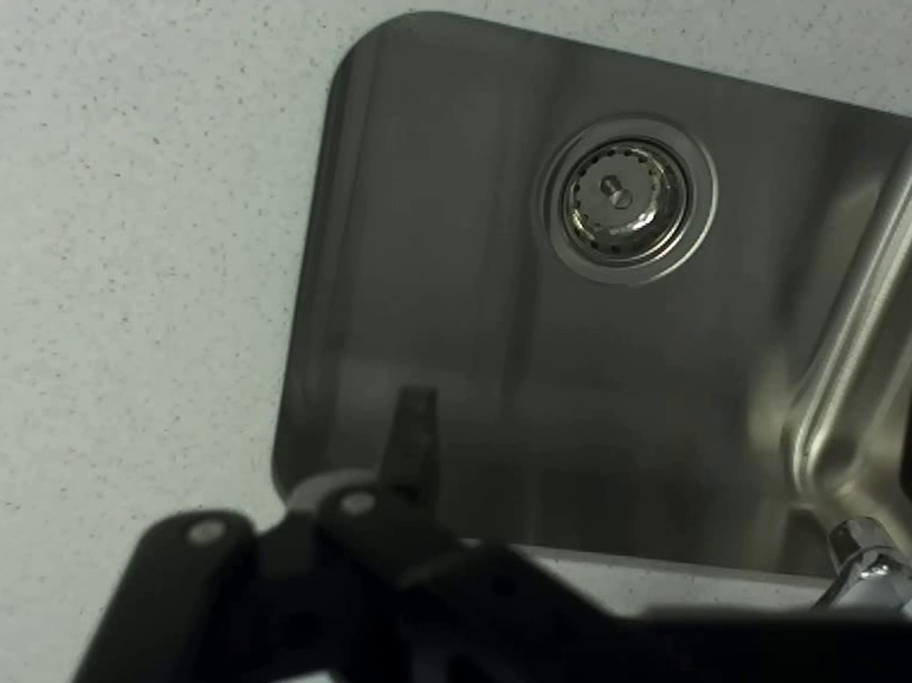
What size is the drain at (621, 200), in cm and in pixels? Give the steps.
Physical size ~ 11.4 cm
Opposite edges: (539, 200), (715, 200)
Apparent size = 715 - 539 = 176 px
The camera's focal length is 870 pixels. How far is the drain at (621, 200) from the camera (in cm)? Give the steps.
Distance = focal length * physical size / apparent size = 870 * 11.4 / 176 = 56.4 cm
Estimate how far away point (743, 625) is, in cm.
9.6
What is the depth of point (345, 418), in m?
0.570
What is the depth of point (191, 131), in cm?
35.8
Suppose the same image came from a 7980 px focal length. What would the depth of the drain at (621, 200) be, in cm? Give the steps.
Distance = focal length * physical size / apparent size = 7980 * 11.4 / 176 = 516.9 cm
